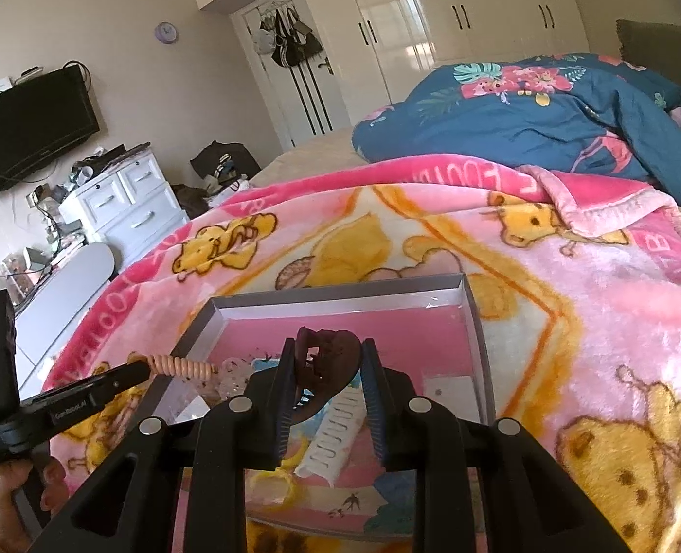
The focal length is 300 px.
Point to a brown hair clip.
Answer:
(327, 354)

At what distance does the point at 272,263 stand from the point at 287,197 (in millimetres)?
237

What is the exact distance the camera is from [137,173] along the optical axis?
119.7 cm

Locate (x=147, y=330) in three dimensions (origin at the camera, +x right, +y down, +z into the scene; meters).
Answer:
(-0.306, 0.087, 0.397)

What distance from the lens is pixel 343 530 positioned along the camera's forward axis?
146 millimetres

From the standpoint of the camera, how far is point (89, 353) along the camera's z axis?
37.9cm

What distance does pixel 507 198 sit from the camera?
389 millimetres

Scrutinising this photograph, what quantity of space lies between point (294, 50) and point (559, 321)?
130.23 inches

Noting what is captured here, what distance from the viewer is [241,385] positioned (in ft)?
0.76

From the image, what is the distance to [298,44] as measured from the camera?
236.8 centimetres

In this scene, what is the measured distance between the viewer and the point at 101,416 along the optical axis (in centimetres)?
26.2

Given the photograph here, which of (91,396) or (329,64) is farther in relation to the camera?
(329,64)

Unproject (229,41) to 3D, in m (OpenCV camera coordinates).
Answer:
(-1.145, -2.487, 2.259)

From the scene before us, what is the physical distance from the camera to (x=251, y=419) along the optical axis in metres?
0.07

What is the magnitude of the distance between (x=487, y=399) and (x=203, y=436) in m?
0.18

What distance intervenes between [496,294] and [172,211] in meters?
1.60

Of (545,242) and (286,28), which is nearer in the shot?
(545,242)

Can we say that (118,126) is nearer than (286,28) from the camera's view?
Yes
